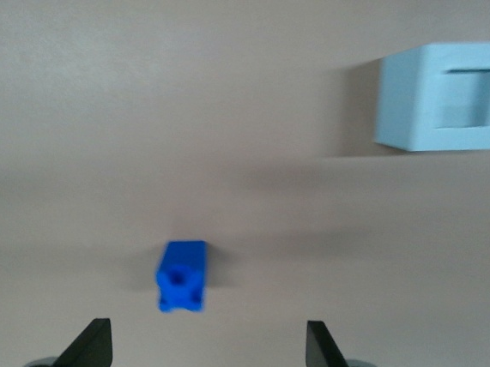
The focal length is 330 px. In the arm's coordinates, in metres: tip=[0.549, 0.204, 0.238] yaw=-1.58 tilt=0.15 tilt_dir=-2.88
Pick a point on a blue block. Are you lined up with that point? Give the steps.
Blue block: pixel (442, 94)
Where the gripper would land: (219, 196)
Error right in the image ≈ 0.205 m
Error up in the image ≈ 0.107 m
Image right, in the arm's axes = (cos(yaw), sin(yaw)) = (cos(-1.58), sin(-1.58)) = (-0.009, -1.000)
Image up, in the arm's axes = (-sin(yaw), cos(yaw)) = (1.000, -0.009)
Move = error right · image right + error up · image up = 0.205 · (-0.009, -1.000) + 0.107 · (1.000, -0.009) = (0.105, -0.206) m
New position = tip + move = (0.549, 0.204) + (0.105, -0.206) = (0.654, -0.002) m
Distance to move = √(0.105² + (-0.206)²) = 0.231 m
Lined up (within 0.02 m)? 0.231 ≥ 0.02, so no
